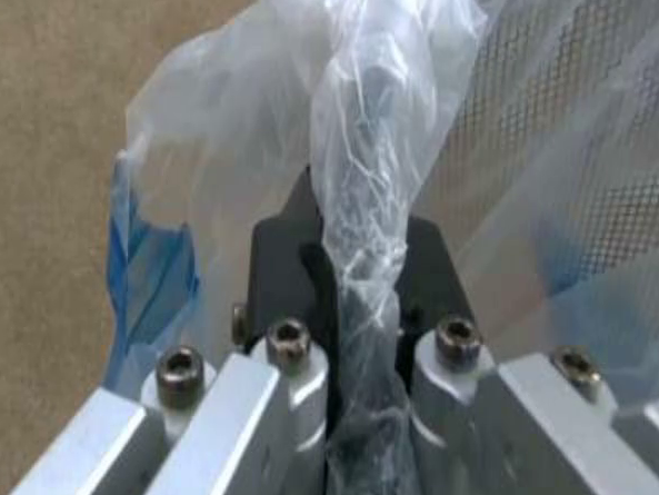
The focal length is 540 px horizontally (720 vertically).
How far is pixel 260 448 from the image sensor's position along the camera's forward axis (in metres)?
0.081

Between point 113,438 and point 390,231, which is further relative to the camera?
point 390,231

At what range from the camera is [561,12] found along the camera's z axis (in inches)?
6.97

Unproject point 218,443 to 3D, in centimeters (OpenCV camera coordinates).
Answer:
(-1.6, 2.0, 7.5)

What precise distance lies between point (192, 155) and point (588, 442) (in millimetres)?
126

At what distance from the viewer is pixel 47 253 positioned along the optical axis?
42.5 centimetres

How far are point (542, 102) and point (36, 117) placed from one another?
1.410 ft

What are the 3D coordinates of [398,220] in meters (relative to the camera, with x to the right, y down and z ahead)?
(0.013, -0.004, 0.108)

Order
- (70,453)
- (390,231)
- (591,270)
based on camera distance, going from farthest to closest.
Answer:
1. (591,270)
2. (390,231)
3. (70,453)

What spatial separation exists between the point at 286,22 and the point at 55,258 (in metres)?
0.371

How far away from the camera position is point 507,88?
0.193 m

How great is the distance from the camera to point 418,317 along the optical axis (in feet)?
0.349

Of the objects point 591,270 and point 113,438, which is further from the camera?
point 591,270

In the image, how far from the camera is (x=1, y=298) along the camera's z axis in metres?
0.398

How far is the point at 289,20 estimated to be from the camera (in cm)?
12.6

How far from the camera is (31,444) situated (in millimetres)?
376

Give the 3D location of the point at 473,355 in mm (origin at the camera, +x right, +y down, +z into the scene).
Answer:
(25, 14, 97)

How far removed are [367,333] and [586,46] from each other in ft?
0.439

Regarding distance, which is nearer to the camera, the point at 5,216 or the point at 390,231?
the point at 390,231

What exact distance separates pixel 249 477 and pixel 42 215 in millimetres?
425

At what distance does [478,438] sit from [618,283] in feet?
0.556

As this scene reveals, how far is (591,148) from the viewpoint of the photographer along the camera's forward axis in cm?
21.3

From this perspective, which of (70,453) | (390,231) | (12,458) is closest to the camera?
(70,453)
